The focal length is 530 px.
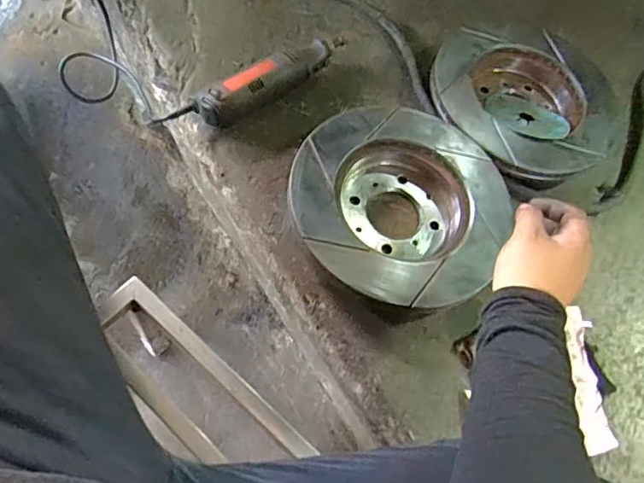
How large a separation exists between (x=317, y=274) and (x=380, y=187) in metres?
0.142

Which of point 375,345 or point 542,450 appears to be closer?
point 542,450

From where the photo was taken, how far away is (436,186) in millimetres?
628

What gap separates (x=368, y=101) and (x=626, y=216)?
1.207 ft

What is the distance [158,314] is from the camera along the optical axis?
1.793ft

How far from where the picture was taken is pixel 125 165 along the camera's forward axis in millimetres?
852

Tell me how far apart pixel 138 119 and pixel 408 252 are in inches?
21.23

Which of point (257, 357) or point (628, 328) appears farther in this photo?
point (257, 357)

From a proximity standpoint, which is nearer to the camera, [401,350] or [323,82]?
[401,350]

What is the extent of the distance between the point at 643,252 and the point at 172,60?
65.6 centimetres

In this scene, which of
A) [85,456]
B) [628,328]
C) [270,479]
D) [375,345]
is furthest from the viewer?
[628,328]

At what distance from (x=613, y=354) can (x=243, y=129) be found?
1.652 feet

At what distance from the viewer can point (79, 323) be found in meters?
0.356

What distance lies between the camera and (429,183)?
63.2 centimetres

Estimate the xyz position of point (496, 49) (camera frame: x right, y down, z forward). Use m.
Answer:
(0.243, -0.267, 0.734)

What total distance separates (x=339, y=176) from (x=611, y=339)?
1.198 feet

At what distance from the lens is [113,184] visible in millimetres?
835

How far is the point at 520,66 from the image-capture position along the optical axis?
0.735 metres

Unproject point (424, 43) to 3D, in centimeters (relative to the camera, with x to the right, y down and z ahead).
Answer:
(14.3, -27.7, 74.1)

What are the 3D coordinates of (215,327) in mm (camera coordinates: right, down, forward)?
(-154, 124, 763)

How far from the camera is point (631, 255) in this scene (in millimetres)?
666

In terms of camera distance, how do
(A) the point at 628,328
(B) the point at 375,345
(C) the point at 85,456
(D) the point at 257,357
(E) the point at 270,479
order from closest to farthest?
(C) the point at 85,456
(E) the point at 270,479
(B) the point at 375,345
(A) the point at 628,328
(D) the point at 257,357

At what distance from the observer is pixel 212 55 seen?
0.690 metres
